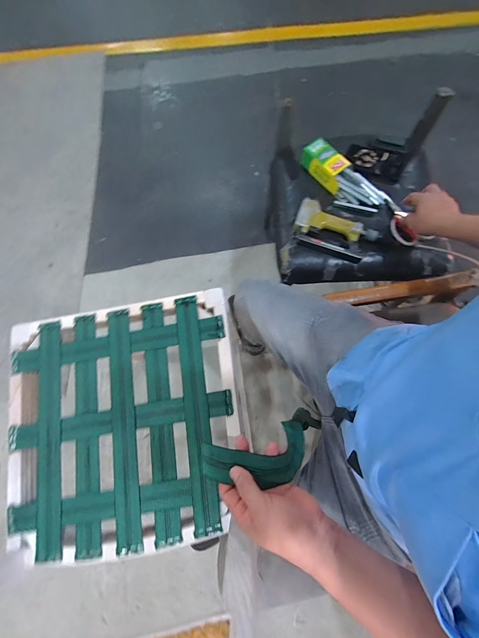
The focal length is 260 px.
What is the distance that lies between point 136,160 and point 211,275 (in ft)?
2.89

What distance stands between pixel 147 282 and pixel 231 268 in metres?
0.40

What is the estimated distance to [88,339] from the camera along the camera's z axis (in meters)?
0.54

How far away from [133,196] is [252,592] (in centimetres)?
157.3

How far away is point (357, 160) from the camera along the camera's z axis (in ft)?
2.47

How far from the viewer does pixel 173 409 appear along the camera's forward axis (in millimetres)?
496

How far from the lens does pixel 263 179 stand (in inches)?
51.75

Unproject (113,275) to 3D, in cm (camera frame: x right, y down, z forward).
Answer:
(-57.5, -19.9, 120.5)

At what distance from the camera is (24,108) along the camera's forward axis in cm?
170.5

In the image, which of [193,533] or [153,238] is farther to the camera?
[153,238]

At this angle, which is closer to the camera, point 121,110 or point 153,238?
point 153,238

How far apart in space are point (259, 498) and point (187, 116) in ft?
6.17

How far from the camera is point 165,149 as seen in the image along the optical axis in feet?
5.02

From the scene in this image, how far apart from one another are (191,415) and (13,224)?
5.272 ft

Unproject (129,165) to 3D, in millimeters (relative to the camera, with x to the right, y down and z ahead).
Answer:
(-607, -848, 1463)

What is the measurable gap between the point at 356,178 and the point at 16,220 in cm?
167.8

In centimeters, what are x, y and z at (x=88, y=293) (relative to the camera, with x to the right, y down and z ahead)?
(-67.4, -11.6, 118.1)

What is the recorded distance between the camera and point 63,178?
149.0 centimetres

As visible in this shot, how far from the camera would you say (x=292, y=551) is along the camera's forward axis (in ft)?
0.97

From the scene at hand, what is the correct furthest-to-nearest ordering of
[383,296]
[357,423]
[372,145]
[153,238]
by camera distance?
[153,238] → [372,145] → [383,296] → [357,423]

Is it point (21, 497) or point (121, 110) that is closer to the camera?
point (21, 497)

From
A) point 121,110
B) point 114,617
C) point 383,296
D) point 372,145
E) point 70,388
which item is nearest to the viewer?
point 70,388

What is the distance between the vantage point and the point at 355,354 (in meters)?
0.47
